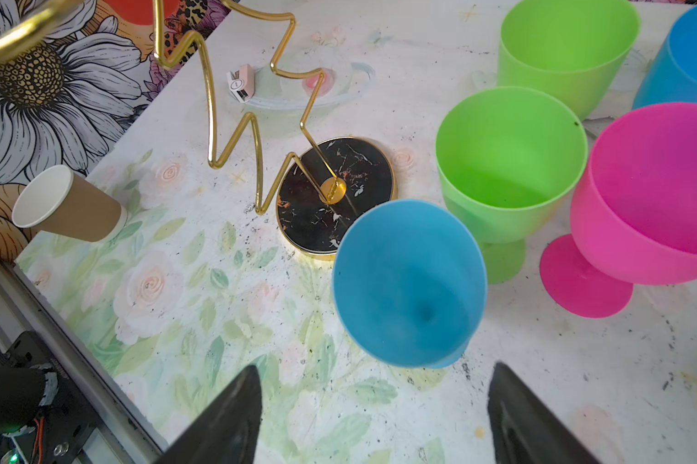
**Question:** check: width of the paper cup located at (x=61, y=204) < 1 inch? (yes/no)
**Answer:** No

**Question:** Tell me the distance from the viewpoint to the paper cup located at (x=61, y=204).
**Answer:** Estimated at 39.2 centimeters.

